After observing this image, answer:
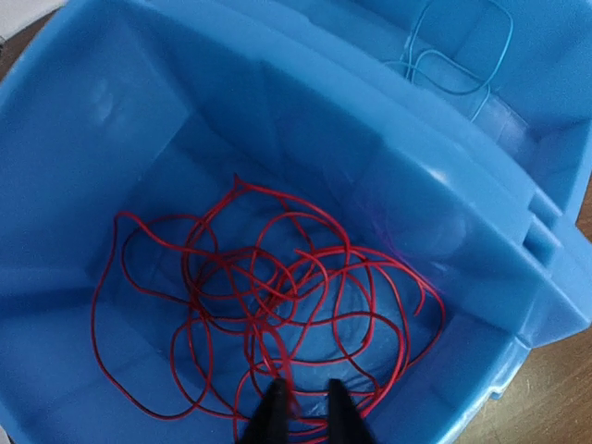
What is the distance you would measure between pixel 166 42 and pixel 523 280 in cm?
14.0

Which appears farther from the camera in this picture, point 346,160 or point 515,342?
point 515,342

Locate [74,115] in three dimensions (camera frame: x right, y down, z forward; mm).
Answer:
(-100, -50, 104)

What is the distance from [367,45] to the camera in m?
0.192

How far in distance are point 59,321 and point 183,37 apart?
14.8 centimetres

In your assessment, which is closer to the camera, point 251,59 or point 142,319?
point 251,59

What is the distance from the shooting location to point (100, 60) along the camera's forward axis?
0.098 metres

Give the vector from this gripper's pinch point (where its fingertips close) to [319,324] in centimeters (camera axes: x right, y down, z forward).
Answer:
(0.8, -0.2, 7.4)

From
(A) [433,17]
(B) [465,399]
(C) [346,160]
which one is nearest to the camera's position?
(C) [346,160]

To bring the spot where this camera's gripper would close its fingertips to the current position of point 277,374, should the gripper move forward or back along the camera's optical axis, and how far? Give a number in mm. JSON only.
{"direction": "forward", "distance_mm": 65}

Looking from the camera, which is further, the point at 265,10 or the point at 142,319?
the point at 142,319

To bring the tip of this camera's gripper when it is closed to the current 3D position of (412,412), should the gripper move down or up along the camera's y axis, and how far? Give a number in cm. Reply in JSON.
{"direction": "down", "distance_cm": 3.9}

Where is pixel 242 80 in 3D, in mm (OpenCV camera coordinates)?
(-18, -46, 85)

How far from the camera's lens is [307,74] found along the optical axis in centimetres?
6.6

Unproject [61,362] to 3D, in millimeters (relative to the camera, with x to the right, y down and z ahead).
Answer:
(-114, 61, 107)

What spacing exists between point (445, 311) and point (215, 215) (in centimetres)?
14.4

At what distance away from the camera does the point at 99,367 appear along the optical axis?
0.123 meters

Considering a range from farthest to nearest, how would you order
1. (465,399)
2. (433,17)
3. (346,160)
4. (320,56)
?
(433,17) > (465,399) > (346,160) > (320,56)

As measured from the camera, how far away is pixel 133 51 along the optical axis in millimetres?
110

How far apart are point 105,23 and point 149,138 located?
7.8 cm

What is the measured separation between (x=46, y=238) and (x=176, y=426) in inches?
4.58

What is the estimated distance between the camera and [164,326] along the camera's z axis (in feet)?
0.550

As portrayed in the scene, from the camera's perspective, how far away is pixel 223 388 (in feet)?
0.537

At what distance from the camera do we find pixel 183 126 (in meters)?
0.181

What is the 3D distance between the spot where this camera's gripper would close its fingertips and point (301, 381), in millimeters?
78

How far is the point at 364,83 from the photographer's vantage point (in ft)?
0.216

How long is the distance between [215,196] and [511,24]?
0.210 m
